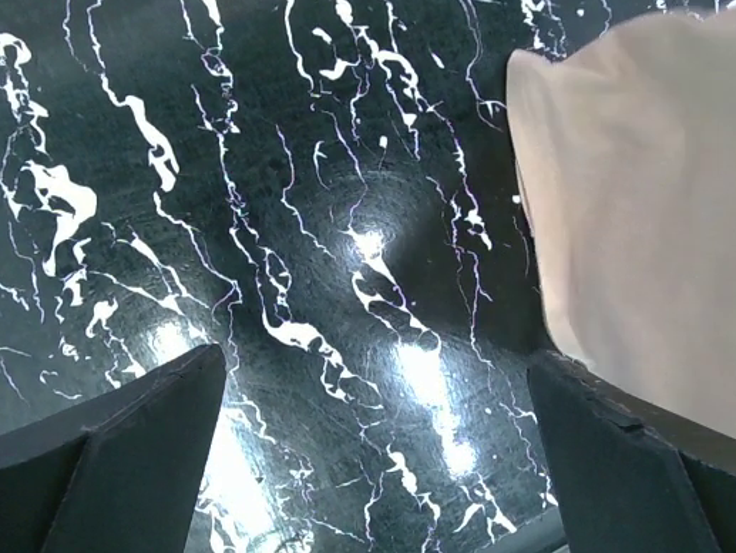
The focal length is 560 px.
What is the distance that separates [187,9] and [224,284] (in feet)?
0.488

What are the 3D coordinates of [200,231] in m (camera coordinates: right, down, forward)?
(-0.091, -0.024, 0.306)

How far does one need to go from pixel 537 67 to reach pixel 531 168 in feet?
0.201

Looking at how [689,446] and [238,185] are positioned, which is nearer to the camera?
[689,446]

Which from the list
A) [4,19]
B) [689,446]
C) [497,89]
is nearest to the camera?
[689,446]

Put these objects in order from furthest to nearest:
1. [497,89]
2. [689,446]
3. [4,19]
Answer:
1. [497,89]
2. [4,19]
3. [689,446]

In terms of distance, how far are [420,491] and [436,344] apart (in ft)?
0.298

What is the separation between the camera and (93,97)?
0.963 ft

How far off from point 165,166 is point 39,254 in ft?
0.259

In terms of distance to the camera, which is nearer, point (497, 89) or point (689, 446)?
point (689, 446)

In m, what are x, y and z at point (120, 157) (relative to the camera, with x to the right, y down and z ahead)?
(-0.131, -0.063, 0.297)

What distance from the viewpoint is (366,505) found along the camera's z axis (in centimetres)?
32.9

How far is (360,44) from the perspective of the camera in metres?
0.322

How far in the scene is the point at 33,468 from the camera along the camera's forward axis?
0.068 metres

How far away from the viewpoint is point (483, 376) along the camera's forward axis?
0.342 m

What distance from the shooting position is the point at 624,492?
9.3 cm

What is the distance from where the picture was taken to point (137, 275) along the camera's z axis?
0.300 metres

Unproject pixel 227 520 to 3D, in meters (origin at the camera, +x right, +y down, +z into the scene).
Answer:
(-0.080, 0.139, 0.312)

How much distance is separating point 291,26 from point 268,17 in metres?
0.013

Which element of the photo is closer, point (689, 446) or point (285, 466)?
point (689, 446)

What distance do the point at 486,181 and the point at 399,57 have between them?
0.293 feet

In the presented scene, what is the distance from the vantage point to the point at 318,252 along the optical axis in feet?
1.047

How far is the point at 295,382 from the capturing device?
1.045 feet
